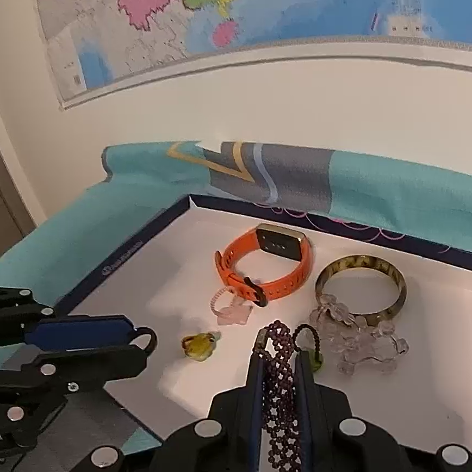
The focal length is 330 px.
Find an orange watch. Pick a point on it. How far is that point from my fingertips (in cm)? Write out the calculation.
Where the fingertips would meet: pixel (279, 374), depth: about 12.9 cm
Orange watch: pixel (279, 241), depth: about 25.2 cm
Ahead = object depth - fingertip depth = 25.2 - 12.9 = 12.3 cm
Right of the fingertips: about 0.1 cm
Down from the fingertips: about -6.7 cm
Distance = sqrt(ahead^2 + right^2 + down^2) = sqrt(12.3^2 + 0.1^2 + (-6.7)^2) = 14.0 cm
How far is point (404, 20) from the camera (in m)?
0.186
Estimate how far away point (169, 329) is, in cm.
22.6
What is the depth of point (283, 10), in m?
0.229
